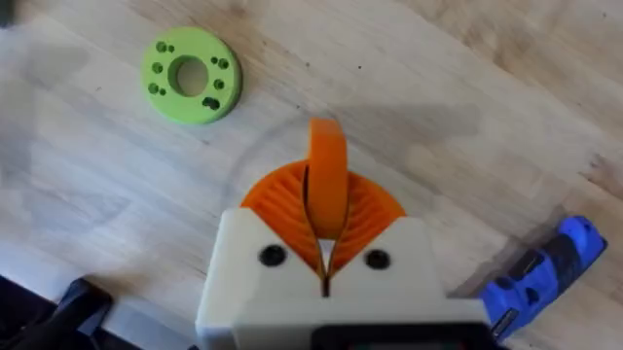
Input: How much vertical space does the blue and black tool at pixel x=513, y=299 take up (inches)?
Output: 1.7 inches
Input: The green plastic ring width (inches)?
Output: 3.5 inches
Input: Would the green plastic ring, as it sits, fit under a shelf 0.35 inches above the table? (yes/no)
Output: no
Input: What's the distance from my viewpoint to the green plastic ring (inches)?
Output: 12.7 inches
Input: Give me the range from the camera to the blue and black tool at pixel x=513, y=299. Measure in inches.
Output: 13.1 inches
